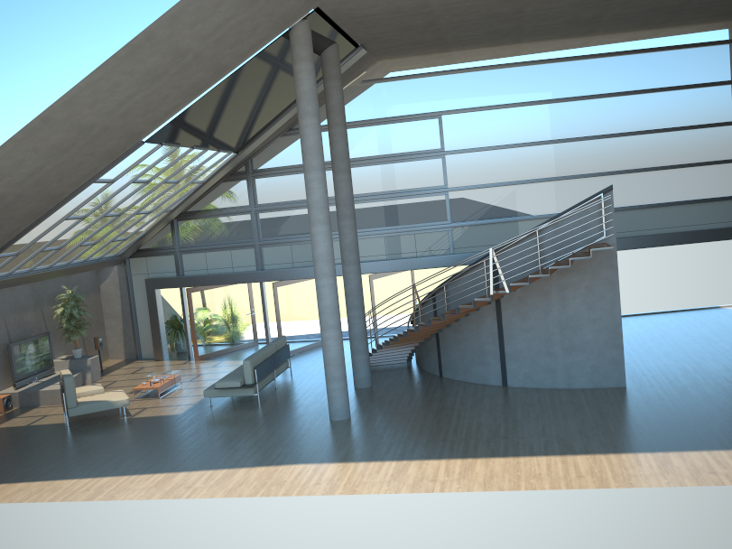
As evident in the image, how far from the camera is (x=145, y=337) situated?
22298mm

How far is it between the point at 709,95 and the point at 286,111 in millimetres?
10167

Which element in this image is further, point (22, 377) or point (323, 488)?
point (22, 377)

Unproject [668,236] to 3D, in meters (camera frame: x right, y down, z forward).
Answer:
(7.28, -0.92, 19.44)

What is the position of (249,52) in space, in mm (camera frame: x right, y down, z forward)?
(-1963, -3733, 13464)

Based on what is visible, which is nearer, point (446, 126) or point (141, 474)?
point (141, 474)

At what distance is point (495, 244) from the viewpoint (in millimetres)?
19795

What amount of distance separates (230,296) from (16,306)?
564 centimetres

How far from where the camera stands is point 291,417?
1461cm

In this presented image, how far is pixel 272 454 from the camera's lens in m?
12.5

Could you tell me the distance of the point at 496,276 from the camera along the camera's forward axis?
45.1 feet

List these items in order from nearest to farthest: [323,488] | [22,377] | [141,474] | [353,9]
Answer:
[323,488] < [141,474] < [353,9] < [22,377]

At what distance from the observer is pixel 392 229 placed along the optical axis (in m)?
19.9

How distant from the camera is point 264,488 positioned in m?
11.0

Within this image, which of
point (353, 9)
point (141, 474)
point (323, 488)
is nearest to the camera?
point (323, 488)

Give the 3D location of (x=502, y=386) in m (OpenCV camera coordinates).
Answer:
(2.61, 2.14, 15.41)

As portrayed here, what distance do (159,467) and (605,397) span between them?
7.58 metres

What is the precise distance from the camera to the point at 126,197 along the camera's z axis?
55.0ft

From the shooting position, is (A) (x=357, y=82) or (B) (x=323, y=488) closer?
(B) (x=323, y=488)

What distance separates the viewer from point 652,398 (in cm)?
1362

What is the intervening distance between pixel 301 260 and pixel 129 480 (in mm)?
9477

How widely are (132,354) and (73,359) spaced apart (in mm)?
2871

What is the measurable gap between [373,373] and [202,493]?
710cm
